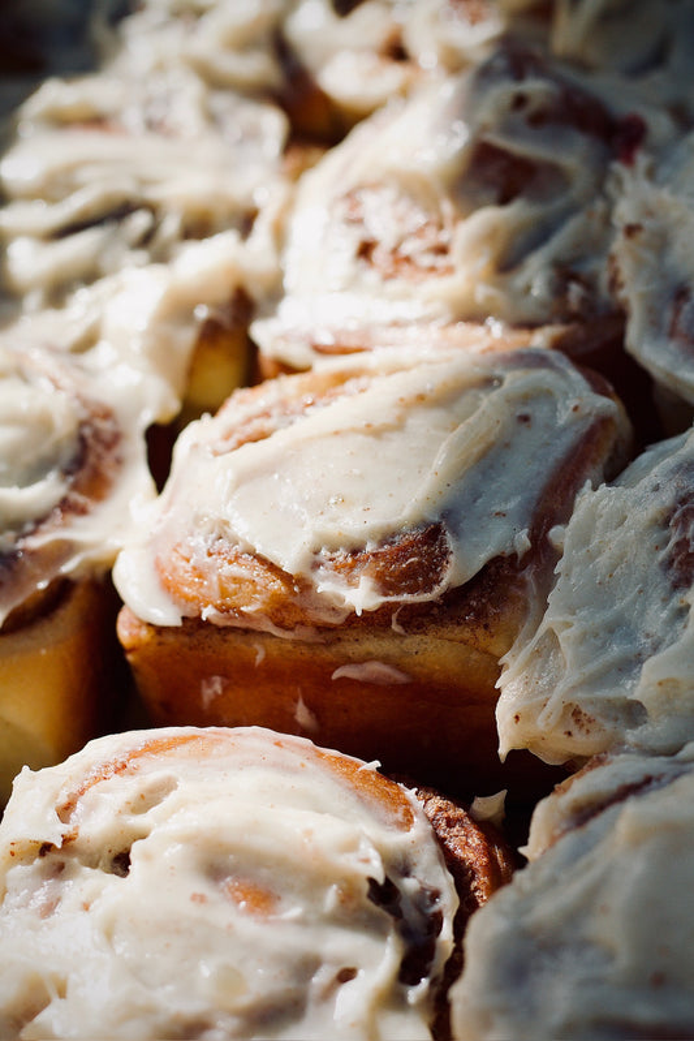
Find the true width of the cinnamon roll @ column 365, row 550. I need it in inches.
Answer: 3.6
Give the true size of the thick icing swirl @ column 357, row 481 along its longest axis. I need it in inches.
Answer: 3.4
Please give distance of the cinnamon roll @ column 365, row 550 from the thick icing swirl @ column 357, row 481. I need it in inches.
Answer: 0.5
